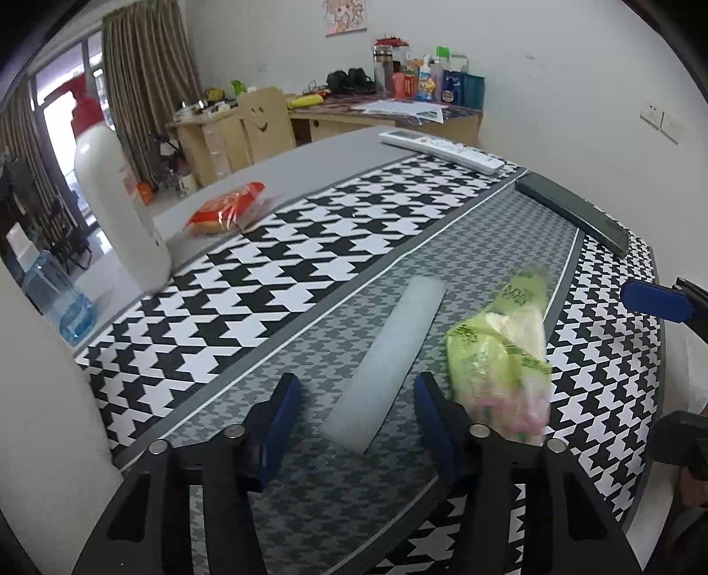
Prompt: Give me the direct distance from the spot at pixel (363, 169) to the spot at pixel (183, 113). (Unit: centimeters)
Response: 256.5

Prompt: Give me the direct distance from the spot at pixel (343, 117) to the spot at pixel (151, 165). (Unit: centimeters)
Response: 287.6

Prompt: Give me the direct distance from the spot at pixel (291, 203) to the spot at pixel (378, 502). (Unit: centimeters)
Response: 25.0

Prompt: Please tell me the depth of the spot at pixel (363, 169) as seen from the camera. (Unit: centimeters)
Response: 29.5

